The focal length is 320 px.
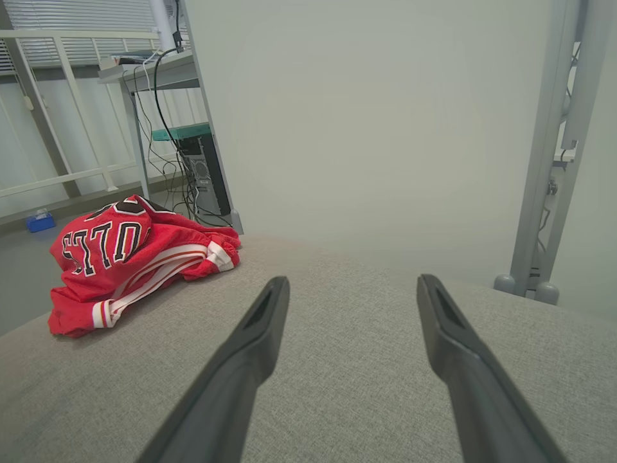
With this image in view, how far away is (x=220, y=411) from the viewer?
6.1 centimetres

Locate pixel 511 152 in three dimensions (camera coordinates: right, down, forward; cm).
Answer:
(34.6, -13.8, 51.4)

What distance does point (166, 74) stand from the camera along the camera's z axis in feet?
4.02

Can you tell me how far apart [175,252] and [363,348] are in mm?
289

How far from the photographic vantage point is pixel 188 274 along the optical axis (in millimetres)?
447

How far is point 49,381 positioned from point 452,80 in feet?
2.25

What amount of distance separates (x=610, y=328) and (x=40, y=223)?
2.50 metres

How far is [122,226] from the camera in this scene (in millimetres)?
411

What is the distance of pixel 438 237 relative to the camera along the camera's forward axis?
66.5 centimetres

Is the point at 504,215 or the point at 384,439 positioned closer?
the point at 384,439

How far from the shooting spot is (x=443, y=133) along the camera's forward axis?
587 millimetres

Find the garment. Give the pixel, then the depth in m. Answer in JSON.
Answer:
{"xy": [123, 258], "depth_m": 0.382}

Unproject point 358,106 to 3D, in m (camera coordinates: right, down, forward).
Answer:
(0.108, -0.270, 0.701)

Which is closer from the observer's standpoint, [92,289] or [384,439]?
[384,439]

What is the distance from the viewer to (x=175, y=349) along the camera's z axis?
0.32 metres

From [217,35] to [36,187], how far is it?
173.5 cm

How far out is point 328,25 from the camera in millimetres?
685

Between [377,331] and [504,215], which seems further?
[504,215]
